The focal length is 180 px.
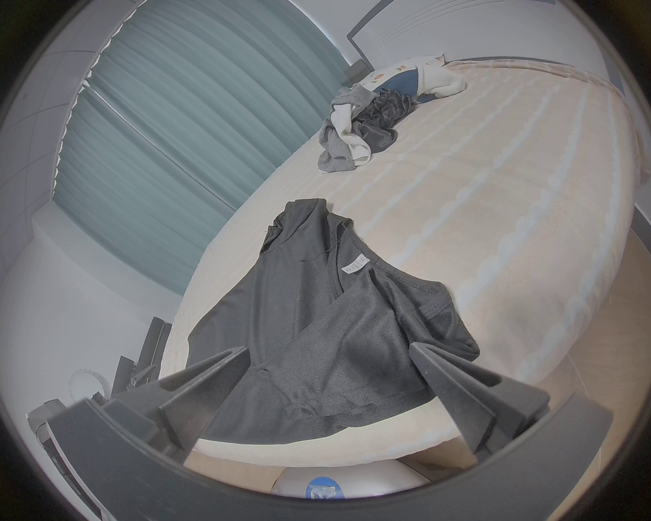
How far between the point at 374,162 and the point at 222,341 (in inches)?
19.43

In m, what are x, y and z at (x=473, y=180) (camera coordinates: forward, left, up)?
(0.159, -0.176, 0.095)

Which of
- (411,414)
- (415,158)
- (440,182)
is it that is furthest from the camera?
(415,158)

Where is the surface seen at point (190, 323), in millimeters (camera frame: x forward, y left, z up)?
(597, 560, -258)

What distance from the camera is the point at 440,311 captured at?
11.4cm

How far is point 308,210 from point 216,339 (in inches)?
14.08

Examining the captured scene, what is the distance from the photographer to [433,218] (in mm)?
176

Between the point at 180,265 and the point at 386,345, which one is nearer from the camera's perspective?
the point at 386,345

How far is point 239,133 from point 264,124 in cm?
23.3

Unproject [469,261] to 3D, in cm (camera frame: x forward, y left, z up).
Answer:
(12.8, -12.6, -0.1)

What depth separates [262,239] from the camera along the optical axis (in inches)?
18.92

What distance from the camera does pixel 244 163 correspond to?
1401mm

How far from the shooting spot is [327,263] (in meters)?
0.24

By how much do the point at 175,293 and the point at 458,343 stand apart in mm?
3298

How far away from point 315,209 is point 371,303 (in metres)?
0.23

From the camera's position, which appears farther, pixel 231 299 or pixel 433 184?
pixel 231 299

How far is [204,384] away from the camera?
0.05 meters

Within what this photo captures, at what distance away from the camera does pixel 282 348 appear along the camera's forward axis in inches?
8.22

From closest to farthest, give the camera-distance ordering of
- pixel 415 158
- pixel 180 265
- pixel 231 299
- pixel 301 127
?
pixel 415 158, pixel 231 299, pixel 301 127, pixel 180 265

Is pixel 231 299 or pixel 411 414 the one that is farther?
pixel 231 299

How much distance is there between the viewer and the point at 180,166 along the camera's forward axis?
4.076 ft

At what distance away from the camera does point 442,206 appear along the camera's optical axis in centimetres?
17.4

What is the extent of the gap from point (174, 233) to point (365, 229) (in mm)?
2272
